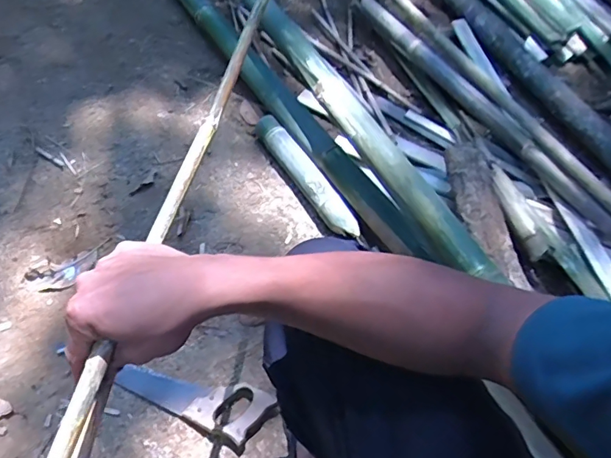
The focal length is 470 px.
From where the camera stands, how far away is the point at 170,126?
45.88 inches

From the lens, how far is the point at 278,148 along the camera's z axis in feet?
3.64

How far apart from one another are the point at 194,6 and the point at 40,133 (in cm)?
56.6

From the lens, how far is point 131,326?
0.32 m

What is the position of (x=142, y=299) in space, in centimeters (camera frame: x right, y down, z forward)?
(-11.3, 4.9, 32.0)

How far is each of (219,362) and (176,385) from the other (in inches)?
3.44

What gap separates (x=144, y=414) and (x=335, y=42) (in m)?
1.14

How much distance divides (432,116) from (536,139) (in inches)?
11.85

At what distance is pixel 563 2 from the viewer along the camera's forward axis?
1664 millimetres

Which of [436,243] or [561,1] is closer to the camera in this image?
[436,243]

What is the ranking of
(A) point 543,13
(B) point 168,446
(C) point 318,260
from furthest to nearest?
1. (A) point 543,13
2. (B) point 168,446
3. (C) point 318,260

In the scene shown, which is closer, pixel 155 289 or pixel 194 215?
pixel 155 289

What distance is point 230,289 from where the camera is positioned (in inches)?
12.56

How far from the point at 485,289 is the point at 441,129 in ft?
3.04

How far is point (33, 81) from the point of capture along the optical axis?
1259 millimetres

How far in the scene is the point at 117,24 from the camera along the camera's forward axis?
1393mm

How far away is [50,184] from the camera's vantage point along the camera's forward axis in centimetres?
105.2

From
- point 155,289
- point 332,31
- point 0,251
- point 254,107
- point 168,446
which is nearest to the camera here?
point 155,289

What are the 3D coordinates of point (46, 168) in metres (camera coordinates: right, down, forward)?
(-0.607, -0.142, 1.078)

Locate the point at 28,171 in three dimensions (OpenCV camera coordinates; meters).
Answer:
(-0.651, -0.135, 1.077)

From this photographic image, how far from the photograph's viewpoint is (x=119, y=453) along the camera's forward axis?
0.77m

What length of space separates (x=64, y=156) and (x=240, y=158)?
417 mm

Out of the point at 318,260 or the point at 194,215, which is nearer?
the point at 318,260
